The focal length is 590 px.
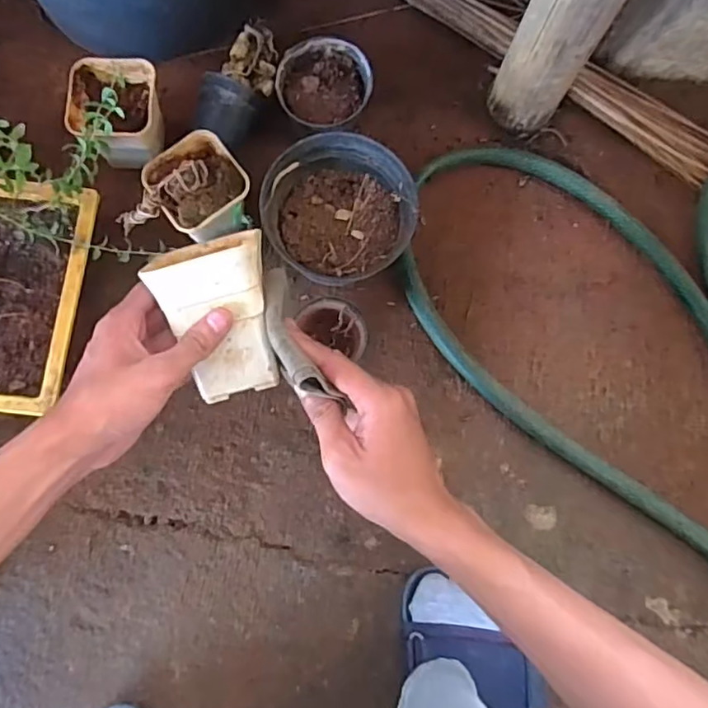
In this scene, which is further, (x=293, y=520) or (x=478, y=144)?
(x=478, y=144)

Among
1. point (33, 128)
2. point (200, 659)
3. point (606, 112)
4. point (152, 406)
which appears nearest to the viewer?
point (152, 406)

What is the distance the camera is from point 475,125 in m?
0.68

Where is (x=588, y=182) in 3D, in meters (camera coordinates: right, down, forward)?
(0.259, -0.194, 0.674)

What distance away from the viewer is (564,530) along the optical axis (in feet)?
2.05

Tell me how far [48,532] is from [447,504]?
0.42 metres

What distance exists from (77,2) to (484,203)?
0.48 m

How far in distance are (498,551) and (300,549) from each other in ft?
0.88

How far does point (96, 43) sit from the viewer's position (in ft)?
2.05

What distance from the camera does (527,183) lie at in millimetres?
683

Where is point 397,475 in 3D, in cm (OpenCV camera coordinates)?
(2.6, 7.6, 38.2)

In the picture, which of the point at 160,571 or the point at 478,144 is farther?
the point at 478,144

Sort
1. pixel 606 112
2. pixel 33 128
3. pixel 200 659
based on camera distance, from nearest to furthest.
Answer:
1. pixel 200 659
2. pixel 33 128
3. pixel 606 112

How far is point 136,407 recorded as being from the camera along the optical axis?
1.179 ft

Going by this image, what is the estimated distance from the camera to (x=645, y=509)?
618mm

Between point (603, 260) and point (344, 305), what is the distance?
0.31 m

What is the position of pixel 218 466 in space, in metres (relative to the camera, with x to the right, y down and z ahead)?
(-0.141, 0.113, 0.603)

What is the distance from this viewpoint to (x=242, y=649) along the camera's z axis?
1.900ft

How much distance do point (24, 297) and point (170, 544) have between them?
28.3 centimetres

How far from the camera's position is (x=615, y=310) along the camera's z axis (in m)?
0.67

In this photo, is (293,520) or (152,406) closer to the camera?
(152,406)

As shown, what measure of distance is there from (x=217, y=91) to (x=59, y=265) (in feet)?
0.80

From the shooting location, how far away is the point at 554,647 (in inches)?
14.49
